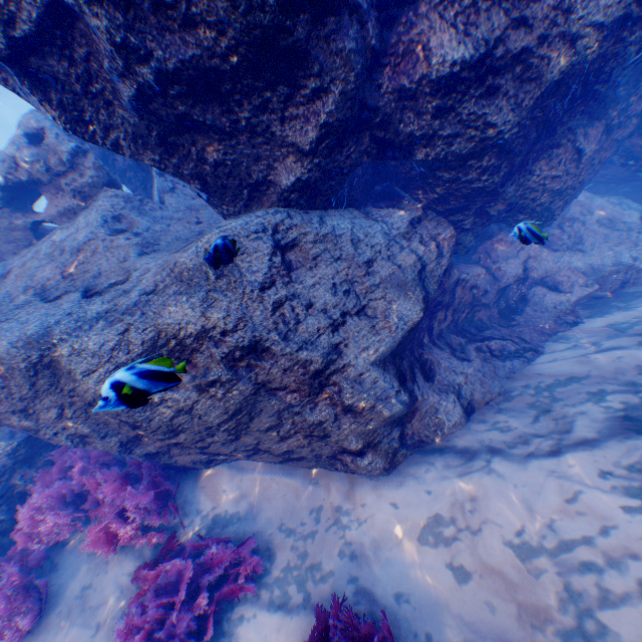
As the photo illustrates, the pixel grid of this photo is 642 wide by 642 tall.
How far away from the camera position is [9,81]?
3021 mm

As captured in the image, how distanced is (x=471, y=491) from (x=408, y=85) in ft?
15.2

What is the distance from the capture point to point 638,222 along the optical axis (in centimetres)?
723

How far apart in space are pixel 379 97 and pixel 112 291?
385 centimetres

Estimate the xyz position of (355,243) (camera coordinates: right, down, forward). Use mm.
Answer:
(480, -1078, 4449)

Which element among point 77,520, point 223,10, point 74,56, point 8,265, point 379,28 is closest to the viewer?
point 223,10

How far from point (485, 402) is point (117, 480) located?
226 inches

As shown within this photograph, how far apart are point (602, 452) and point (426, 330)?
284 centimetres

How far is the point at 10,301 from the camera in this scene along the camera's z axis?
437cm

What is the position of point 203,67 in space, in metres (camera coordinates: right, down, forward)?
(-1.04, -2.23, 2.82)

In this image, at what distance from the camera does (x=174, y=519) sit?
4.90m

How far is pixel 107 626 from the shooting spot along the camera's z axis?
413 cm

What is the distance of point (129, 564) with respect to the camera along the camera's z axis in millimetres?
4586

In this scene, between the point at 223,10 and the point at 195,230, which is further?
the point at 195,230

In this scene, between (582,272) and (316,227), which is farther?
(582,272)

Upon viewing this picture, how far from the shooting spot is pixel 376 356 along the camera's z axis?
4191mm

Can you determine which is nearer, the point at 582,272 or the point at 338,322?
the point at 338,322

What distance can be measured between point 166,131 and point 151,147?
0.29 m

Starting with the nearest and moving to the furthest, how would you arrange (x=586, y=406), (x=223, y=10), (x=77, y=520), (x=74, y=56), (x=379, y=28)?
(x=223, y=10) → (x=74, y=56) → (x=379, y=28) → (x=586, y=406) → (x=77, y=520)

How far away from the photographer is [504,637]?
8.67 feet

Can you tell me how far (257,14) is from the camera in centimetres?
249

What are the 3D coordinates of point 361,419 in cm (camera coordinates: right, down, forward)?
(54, 132, 429)

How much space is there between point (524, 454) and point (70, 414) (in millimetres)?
5775
